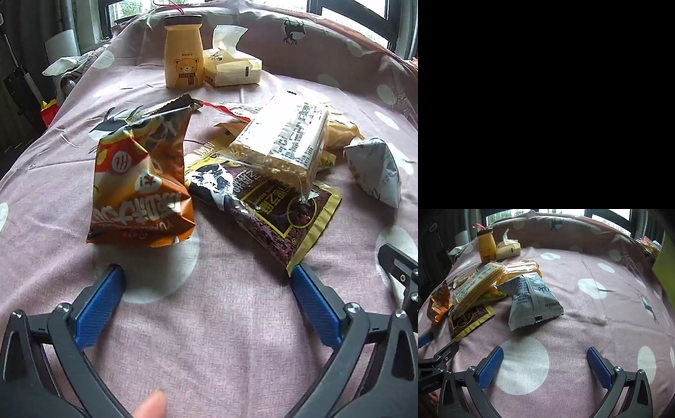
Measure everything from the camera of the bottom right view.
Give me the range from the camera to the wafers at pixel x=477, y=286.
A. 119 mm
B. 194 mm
A.
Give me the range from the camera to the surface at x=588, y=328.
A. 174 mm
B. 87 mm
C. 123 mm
C.
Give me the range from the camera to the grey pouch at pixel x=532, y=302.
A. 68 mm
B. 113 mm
B.
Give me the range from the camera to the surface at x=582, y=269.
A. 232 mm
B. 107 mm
A.
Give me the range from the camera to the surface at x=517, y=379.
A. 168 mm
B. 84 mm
B.
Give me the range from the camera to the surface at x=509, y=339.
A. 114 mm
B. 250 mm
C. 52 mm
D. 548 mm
A.
